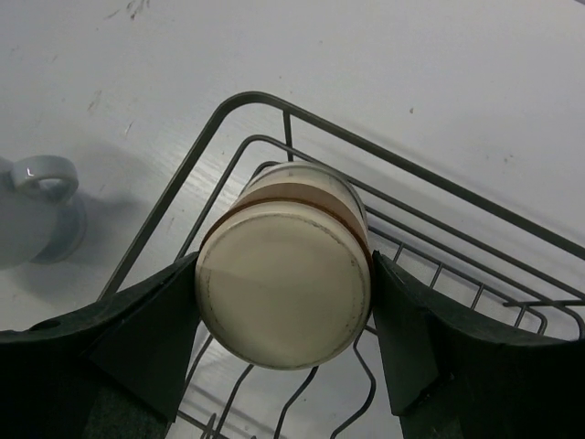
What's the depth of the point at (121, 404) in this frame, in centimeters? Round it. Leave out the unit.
8
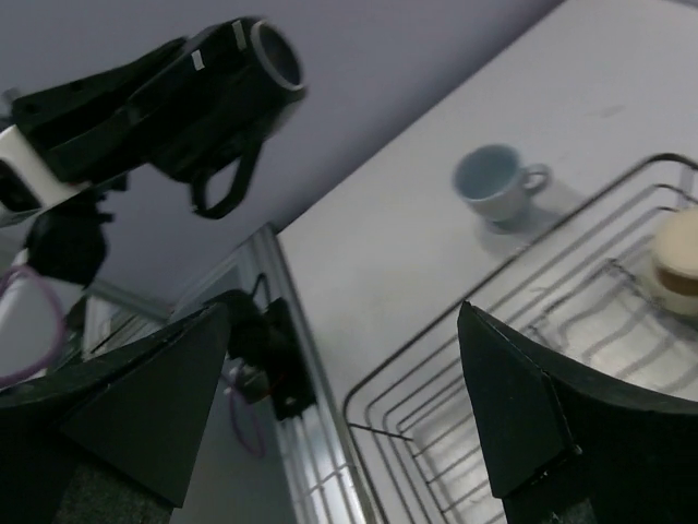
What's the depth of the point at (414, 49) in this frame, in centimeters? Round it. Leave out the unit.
73
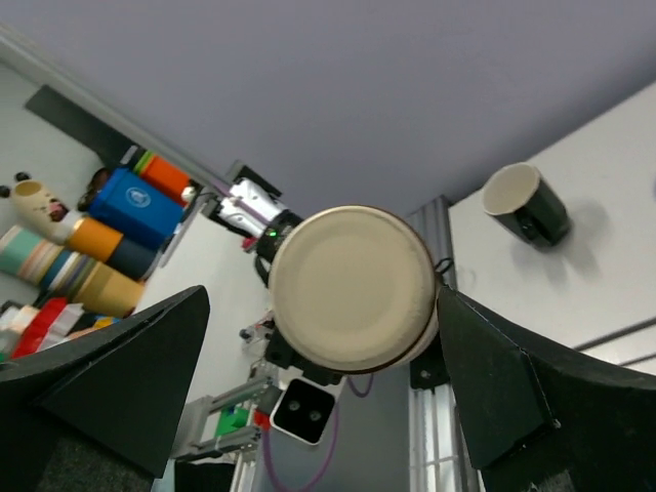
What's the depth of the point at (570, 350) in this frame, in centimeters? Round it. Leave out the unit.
9
